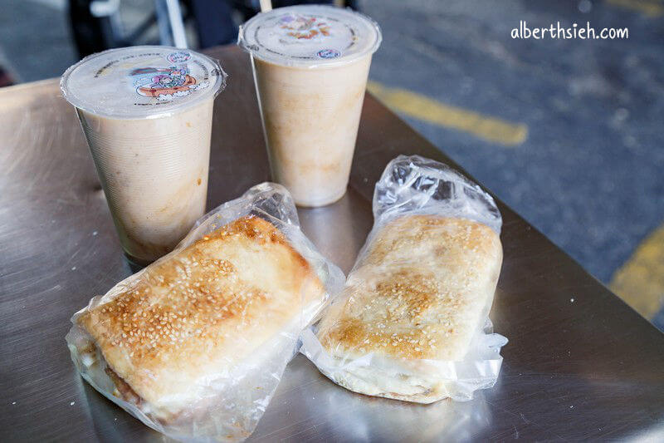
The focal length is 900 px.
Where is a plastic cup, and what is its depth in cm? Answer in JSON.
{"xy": [148, 138], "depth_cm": 50.5}
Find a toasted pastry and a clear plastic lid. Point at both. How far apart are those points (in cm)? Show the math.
Toasted pastry: pixel (197, 316), depth ≈ 47.6 cm
Clear plastic lid: pixel (141, 82), depth ≈ 51.5 cm
Offset across the image ≈ 13.5 cm
Depth offset = 51.5 - 47.6 = 3.9 cm
Total distance = √(offset across the image² + depth offset²) = √(13.5² + 3.9²) = 14.1 cm
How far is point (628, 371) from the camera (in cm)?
50.7
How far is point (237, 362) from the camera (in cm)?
47.2
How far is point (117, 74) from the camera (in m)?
0.52
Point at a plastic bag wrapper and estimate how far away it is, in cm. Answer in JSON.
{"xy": [252, 372], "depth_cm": 47.9}
